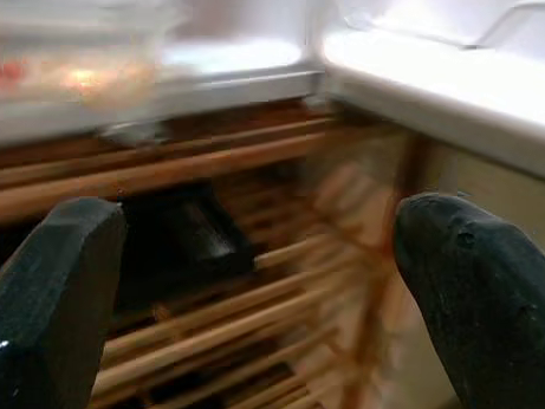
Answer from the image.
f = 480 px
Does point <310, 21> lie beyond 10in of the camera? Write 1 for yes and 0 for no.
1
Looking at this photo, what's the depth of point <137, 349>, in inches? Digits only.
15.9
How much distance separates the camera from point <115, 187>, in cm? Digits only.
25.1
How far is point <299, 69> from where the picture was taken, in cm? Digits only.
35.1
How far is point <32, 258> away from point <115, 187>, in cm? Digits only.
19.0
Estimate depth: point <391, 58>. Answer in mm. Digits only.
370
